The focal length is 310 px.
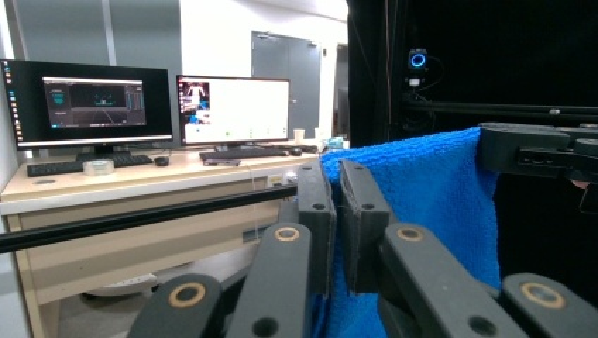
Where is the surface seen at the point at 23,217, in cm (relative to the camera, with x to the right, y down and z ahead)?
(-87.5, 15.3, 96.2)

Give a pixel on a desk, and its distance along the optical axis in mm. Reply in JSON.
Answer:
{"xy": [106, 185], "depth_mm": 1083}

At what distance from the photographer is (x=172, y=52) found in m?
1.666

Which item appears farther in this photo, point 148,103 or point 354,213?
point 148,103

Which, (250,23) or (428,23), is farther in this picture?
(250,23)

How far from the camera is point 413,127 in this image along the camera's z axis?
55.16 inches

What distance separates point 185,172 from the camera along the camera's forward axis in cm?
125.3

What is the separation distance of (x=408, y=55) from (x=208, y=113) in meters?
1.006

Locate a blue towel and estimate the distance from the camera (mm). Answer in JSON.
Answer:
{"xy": [429, 211], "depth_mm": 163}

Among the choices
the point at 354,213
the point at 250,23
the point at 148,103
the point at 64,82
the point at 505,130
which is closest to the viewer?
the point at 354,213

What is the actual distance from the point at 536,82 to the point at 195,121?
1435 mm

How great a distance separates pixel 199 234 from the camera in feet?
4.442

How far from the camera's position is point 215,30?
4.128 m

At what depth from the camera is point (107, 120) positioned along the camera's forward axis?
1.386m

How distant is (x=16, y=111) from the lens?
1210mm

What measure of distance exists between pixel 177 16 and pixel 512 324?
6.346ft

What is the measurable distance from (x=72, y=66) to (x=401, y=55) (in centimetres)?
139.7

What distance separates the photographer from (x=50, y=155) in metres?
1.335

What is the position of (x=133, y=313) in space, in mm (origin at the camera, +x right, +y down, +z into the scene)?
(-805, 699, 1470)
